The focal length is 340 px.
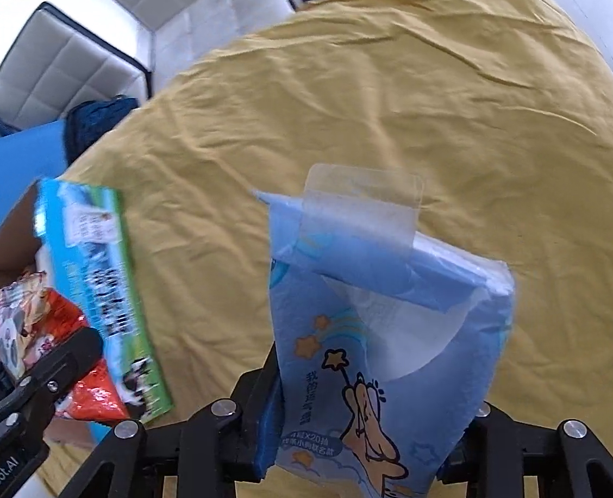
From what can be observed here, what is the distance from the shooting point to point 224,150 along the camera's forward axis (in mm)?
281

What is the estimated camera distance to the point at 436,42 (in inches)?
8.52

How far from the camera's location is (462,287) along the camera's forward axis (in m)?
0.058

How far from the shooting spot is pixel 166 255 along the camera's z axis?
1.002 feet

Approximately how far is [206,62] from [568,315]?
1.294 ft

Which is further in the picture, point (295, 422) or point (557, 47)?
point (557, 47)

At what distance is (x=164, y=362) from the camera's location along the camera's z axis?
0.306m

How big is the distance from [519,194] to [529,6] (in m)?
0.186

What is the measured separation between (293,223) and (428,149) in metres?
0.186

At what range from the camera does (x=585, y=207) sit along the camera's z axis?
6.89 inches

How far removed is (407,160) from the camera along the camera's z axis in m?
0.227

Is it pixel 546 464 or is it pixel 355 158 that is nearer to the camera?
pixel 546 464

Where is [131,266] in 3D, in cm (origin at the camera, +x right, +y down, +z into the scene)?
(-18.1, 1.6, 30.9)

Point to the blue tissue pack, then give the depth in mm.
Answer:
(383, 324), 69 mm

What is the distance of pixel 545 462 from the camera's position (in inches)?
2.06

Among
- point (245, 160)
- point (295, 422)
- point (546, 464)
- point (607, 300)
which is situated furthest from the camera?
point (245, 160)

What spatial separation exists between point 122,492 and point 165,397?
28.3 cm

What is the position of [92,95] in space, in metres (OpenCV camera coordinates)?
(-0.638, -0.439, 0.750)
